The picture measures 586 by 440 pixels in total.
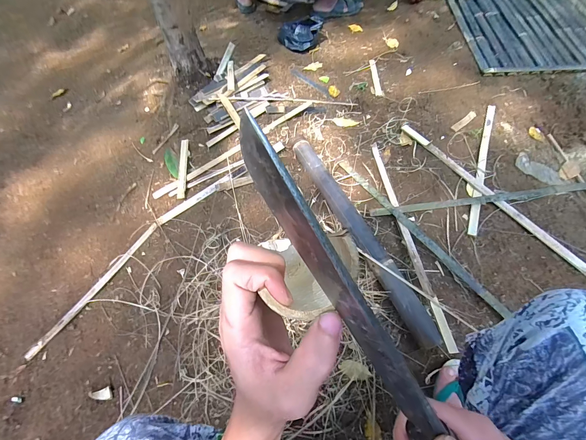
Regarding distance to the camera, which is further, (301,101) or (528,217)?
(301,101)

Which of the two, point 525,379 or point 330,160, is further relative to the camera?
point 330,160

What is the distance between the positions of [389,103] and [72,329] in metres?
1.34

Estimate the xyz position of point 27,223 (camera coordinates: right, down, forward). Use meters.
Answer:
(-0.942, 0.012, 1.014)

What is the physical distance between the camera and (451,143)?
1.03 m

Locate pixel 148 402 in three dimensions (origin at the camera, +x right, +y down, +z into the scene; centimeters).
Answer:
(-35.1, 44.3, 69.6)

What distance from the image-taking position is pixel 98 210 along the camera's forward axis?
1.00 m

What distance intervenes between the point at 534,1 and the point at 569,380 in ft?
6.93

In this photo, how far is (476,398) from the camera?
39.1cm

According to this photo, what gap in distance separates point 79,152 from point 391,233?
1240 millimetres

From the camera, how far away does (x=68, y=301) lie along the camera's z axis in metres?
0.86

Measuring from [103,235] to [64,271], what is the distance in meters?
0.15

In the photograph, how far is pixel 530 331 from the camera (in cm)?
35.2

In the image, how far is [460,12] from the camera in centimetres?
153.9

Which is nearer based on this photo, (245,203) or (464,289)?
(464,289)

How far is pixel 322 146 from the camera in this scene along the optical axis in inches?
40.84

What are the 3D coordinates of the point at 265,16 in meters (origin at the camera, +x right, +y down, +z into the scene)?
(-0.156, -1.169, 1.645)

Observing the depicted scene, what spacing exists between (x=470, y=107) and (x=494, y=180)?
1.263 feet

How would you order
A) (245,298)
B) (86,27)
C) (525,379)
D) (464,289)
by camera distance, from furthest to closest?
(86,27)
(464,289)
(525,379)
(245,298)

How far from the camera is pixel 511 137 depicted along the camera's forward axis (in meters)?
1.05

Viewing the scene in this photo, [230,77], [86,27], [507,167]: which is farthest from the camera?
[86,27]

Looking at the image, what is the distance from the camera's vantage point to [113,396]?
0.71 m

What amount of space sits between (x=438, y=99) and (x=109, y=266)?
1.37 m
